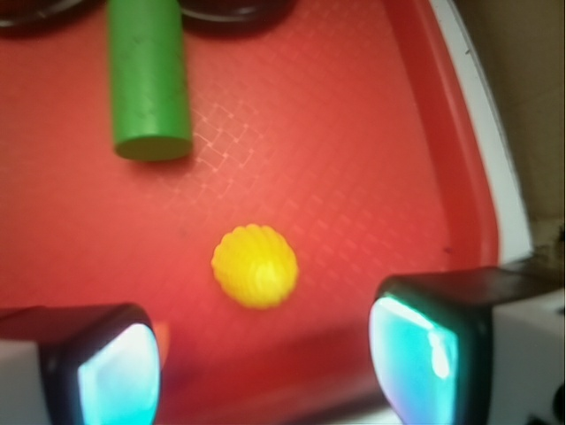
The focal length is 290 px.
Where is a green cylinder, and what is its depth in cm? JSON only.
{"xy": [148, 79], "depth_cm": 9.8}
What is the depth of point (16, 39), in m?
0.115
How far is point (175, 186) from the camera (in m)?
0.122
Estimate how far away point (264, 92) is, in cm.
13.5
